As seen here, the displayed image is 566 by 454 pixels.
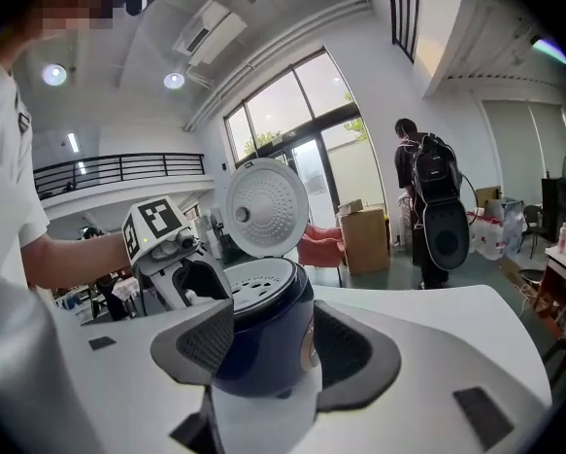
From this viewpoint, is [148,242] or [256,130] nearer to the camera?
[148,242]

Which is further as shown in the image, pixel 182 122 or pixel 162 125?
pixel 182 122

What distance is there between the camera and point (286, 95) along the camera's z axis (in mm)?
2834

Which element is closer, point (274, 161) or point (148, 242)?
point (148, 242)

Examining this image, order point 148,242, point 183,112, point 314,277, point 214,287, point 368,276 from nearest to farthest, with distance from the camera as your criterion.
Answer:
point 148,242 < point 214,287 < point 368,276 < point 314,277 < point 183,112

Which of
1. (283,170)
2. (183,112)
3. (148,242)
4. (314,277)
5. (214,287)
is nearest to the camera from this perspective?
(148,242)

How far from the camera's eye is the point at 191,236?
0.19 meters

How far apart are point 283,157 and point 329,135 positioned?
3.738 ft

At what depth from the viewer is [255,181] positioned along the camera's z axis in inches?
14.90

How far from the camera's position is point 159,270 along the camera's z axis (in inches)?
5.97

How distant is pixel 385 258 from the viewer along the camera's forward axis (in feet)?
5.42

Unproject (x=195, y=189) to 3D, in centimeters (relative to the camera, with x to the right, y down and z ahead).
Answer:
(-266.1, -117.5, 399.7)

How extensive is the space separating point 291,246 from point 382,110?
304.5 cm

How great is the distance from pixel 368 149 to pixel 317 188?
1.28 meters

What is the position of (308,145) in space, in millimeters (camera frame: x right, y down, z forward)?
(566, -1783, 2976)

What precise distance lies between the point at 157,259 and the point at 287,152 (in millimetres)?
3572

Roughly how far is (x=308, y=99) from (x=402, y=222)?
3.07 metres

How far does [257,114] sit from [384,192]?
3.59 metres

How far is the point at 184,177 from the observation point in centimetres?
364.8

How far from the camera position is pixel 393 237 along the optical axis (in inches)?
91.37

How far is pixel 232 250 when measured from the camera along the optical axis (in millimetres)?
4427

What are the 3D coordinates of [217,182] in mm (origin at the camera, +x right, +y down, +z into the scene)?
(-2070, -1444, 4344)

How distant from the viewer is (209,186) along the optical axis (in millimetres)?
4407
